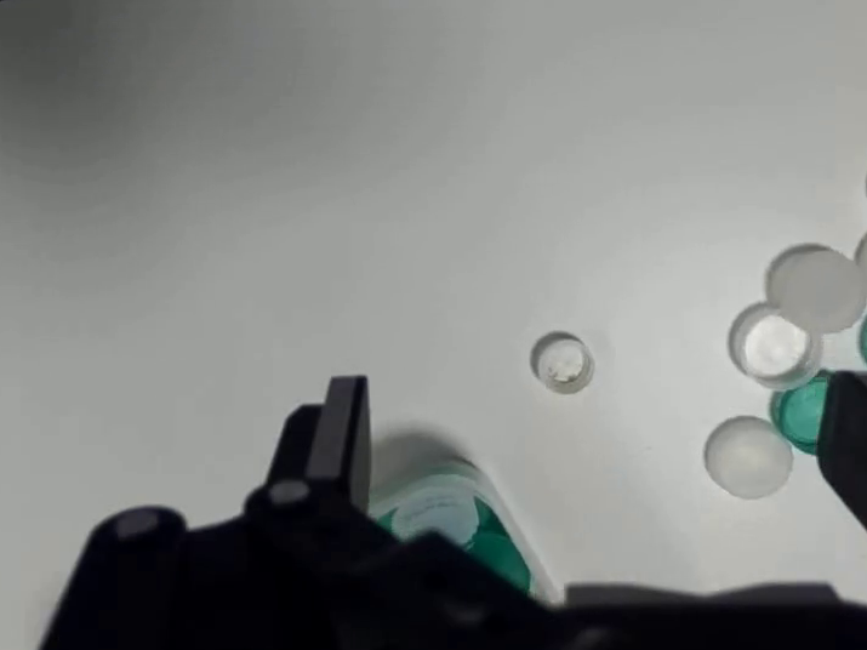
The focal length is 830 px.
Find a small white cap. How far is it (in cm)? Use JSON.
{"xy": [746, 446], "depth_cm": 41.4}
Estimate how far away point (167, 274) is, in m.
0.405
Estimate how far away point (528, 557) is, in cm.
41.1
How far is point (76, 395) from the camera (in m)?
0.417
